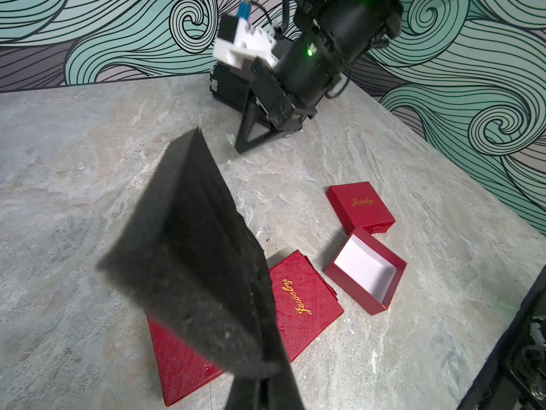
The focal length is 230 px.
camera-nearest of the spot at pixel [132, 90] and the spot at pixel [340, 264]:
the spot at pixel [340, 264]
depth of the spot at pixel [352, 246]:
36.2 centimeters
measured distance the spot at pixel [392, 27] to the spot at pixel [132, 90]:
46.1 centimeters
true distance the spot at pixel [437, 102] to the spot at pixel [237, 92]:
53.2 centimeters
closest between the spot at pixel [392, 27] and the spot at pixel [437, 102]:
the spot at pixel [392, 27]
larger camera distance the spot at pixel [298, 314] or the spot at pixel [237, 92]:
the spot at pixel [237, 92]
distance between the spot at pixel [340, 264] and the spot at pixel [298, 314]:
11.8 centimeters
